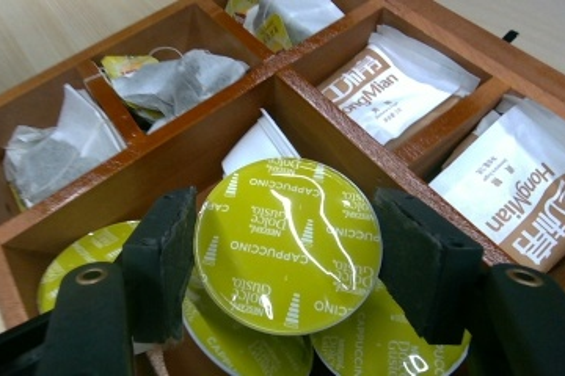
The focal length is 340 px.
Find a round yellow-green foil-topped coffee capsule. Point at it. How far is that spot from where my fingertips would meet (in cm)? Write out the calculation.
Where the fingertips would meet: at (280, 207), depth: about 11.2 cm
Round yellow-green foil-topped coffee capsule: at (287, 238), depth: about 8.2 cm
Ahead = object depth - fingertip depth = 8.2 - 11.2 = -3.0 cm
Right of the fingertips: about -0.1 cm
Down from the fingertips: about 0.6 cm
Distance = sqrt(ahead^2 + right^2 + down^2) = sqrt((-3.0)^2 + (-0.1)^2 + 0.6^2) = 3.1 cm
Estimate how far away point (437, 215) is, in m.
0.075
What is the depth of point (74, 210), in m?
0.126
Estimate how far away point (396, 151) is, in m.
0.119
